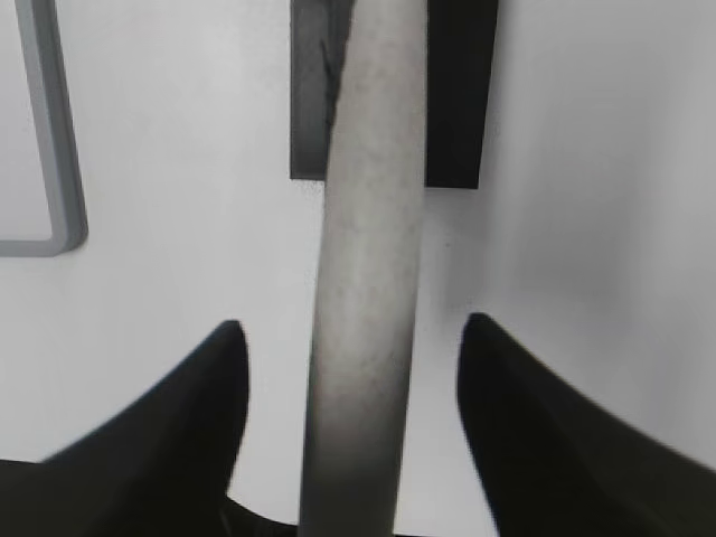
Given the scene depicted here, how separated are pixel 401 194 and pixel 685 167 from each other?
0.181 metres

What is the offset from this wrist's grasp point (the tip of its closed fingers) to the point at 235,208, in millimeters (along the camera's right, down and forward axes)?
(-53, -43, 119)

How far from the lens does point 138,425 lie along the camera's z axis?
0.257 feet

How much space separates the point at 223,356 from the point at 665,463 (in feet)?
0.228

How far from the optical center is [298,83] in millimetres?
219

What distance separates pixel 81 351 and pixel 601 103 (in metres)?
0.258

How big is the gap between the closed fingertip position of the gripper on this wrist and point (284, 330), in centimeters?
14.1

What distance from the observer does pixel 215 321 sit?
258 millimetres

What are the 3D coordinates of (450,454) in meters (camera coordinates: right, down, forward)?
(0.045, 0.102, 0.273)

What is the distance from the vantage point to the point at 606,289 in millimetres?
241

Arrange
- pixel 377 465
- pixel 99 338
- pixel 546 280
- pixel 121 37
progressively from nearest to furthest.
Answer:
pixel 377 465
pixel 121 37
pixel 546 280
pixel 99 338

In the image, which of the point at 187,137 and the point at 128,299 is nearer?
the point at 187,137

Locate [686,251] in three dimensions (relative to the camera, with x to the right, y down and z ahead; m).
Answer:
(0.137, 0.001, 0.233)

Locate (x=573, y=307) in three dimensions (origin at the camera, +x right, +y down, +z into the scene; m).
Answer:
(0.094, 0.026, 0.244)

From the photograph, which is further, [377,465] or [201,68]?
[201,68]

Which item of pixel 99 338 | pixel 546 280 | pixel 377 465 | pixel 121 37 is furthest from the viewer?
pixel 99 338

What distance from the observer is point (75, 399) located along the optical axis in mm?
276

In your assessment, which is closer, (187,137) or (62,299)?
(187,137)

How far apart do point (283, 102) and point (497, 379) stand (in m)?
0.164

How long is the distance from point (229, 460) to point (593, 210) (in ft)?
0.603

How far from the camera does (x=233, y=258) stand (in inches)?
9.74

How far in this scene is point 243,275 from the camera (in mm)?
250

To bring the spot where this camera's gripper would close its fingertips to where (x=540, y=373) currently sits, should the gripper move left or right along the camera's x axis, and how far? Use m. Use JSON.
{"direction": "right", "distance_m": 0.032}

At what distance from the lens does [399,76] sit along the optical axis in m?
0.090

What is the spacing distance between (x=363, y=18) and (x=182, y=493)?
3.06 inches

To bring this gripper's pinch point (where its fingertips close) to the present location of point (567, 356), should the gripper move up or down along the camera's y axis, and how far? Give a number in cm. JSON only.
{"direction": "down", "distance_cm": 2.4}

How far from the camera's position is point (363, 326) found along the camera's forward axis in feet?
0.303
